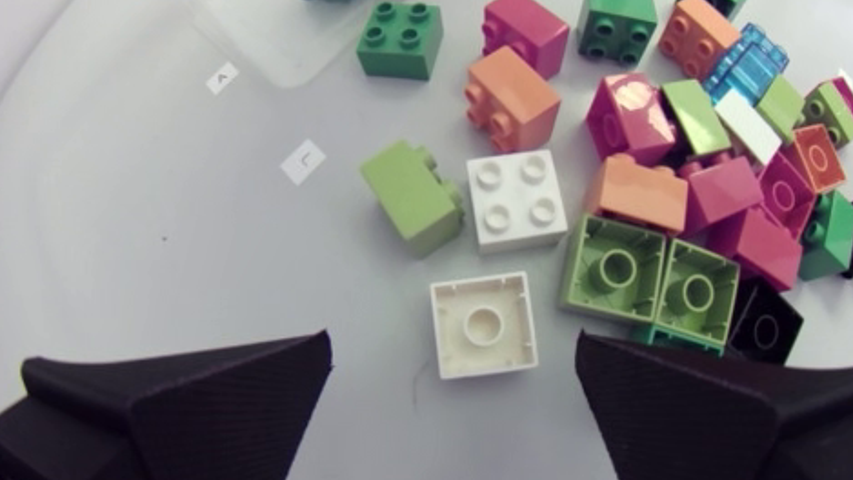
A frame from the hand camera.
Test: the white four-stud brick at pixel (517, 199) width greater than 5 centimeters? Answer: No
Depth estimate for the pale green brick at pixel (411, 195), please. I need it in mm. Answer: The pale green brick at pixel (411, 195) is at a depth of 132 millimeters.
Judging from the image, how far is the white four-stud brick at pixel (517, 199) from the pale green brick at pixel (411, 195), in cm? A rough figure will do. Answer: Going straight from the white four-stud brick at pixel (517, 199) to the pale green brick at pixel (411, 195) covers 4 centimeters.
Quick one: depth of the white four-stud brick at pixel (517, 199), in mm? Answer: The white four-stud brick at pixel (517, 199) appears at a camera distance of 142 millimeters.
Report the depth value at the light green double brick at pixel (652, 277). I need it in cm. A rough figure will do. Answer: The range from the camera to the light green double brick at pixel (652, 277) is 13 centimeters.
